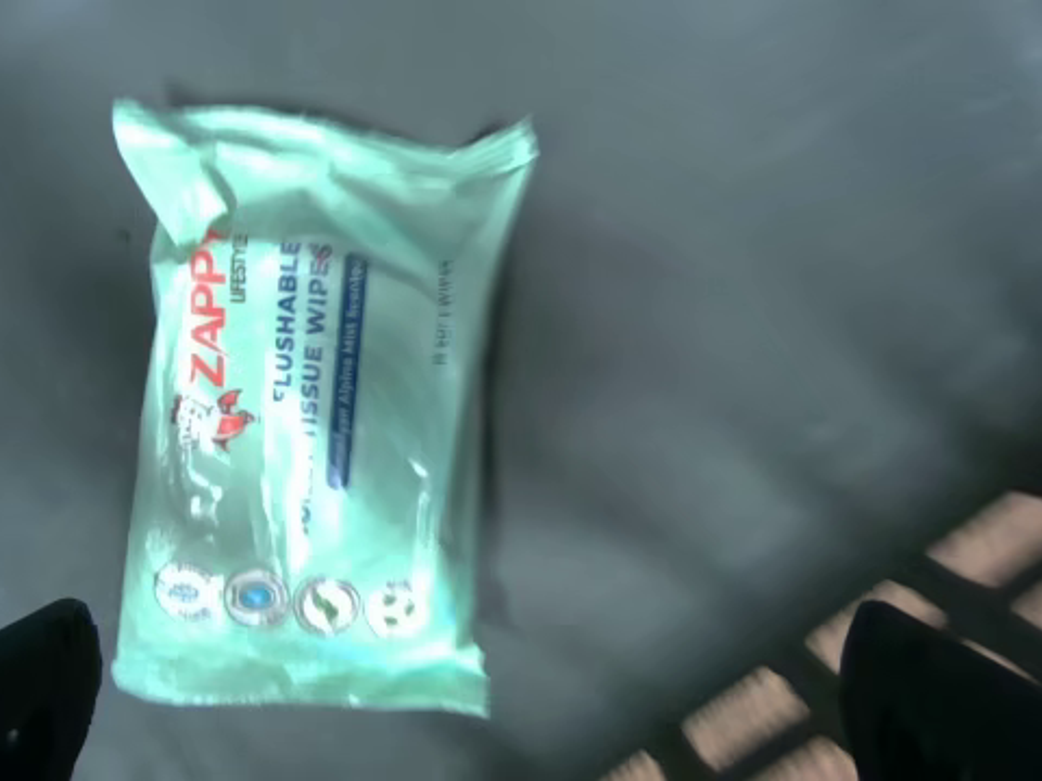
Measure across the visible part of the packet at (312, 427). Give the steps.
True span ~ 13.1 cm
Endpoints: (302, 702), (325, 121)
Apparent span = sqrt((325 - 302)**2 + (702 - 121)**2) = 581 px
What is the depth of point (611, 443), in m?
0.17
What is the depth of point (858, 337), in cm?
17.1
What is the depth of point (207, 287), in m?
0.14
